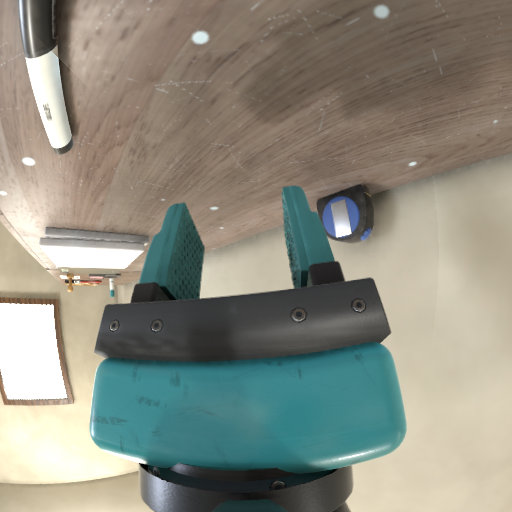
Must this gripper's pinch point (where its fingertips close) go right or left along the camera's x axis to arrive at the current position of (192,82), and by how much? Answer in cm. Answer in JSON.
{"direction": "left", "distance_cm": 2.7}

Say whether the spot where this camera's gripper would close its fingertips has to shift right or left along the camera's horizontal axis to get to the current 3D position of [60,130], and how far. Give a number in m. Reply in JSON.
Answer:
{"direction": "left", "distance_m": 0.113}

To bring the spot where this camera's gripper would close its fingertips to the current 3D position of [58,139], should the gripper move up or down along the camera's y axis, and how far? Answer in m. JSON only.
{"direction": "up", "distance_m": 0.056}

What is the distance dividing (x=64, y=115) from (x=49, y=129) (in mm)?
13

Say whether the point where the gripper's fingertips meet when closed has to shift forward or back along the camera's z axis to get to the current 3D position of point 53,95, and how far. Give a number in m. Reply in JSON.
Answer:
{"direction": "back", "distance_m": 0.062}

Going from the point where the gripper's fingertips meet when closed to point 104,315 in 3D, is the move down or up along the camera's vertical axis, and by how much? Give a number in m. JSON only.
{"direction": "down", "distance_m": 0.042}

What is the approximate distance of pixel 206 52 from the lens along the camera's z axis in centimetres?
8.5

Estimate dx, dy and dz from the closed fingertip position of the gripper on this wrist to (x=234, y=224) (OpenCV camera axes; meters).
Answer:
(-0.027, -0.033, 0.263)

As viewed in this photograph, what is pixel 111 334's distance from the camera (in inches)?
2.56

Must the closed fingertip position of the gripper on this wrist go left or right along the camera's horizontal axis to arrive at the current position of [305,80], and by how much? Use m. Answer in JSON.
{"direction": "right", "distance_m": 0.039}

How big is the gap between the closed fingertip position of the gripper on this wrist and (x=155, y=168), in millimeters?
120

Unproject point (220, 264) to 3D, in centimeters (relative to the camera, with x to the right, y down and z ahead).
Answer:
(-8.8, 2.1, 56.9)

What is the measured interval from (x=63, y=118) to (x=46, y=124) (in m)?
0.01

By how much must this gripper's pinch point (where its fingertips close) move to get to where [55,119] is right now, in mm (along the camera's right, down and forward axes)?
(-108, -60, -46)

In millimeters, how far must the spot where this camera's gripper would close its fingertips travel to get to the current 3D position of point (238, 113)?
77

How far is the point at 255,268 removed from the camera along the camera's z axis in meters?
0.47

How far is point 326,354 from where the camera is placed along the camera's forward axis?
0.182 feet

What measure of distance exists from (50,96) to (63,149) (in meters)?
0.05

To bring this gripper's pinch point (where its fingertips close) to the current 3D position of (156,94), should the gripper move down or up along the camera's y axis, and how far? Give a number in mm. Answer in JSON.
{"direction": "up", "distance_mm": 77}

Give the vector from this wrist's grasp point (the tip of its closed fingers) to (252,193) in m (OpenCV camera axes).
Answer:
(0.005, -0.055, 0.145)
